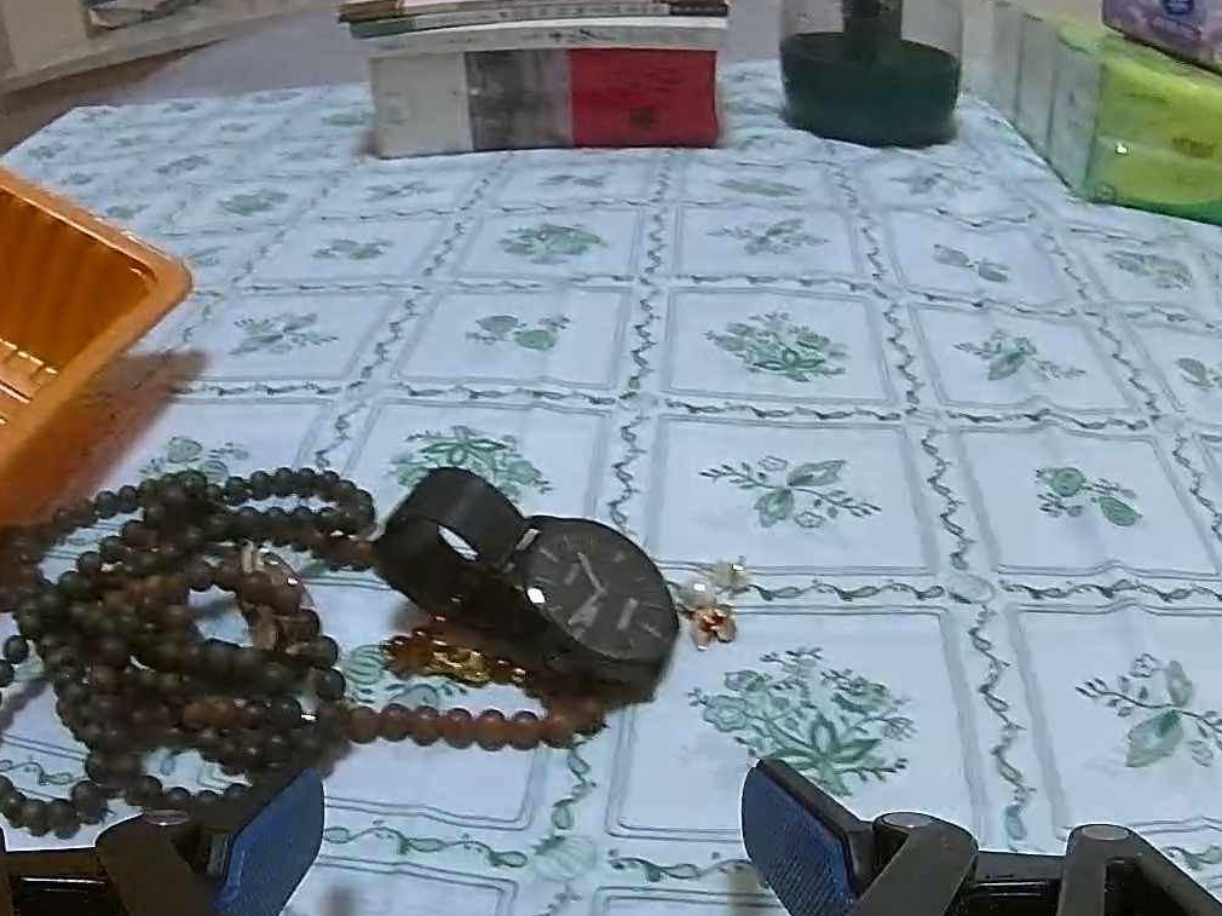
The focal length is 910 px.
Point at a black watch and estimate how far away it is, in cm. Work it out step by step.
Position in the image: (570, 598)
Endpoints: (401, 504), (669, 653)
Size in pixels = sqrt((669 - 401)**2 + (653 - 504)**2) = 307 px
Actual size ~ 7.4 cm
Distance = focal length * actual size / size in pixels = 910 * 7.4 / 307 = 21.9 cm
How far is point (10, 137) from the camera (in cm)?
145.3
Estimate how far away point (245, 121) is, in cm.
64.6
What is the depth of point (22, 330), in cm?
33.3
